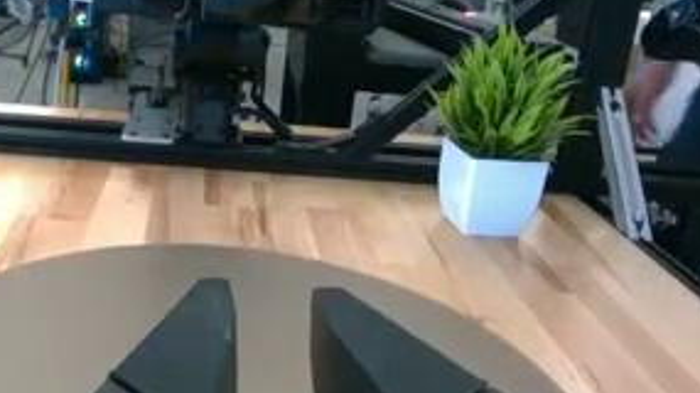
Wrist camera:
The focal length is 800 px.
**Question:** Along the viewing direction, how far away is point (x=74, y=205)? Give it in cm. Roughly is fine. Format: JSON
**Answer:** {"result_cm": 60}

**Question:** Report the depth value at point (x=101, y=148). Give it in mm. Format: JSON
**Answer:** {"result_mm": 716}

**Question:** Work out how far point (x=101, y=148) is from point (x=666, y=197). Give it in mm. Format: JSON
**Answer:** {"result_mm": 663}

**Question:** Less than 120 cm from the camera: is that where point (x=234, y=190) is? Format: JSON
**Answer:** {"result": true}

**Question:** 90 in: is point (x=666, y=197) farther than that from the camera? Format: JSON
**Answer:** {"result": false}

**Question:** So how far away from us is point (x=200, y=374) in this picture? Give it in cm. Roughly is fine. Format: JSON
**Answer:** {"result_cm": 8}

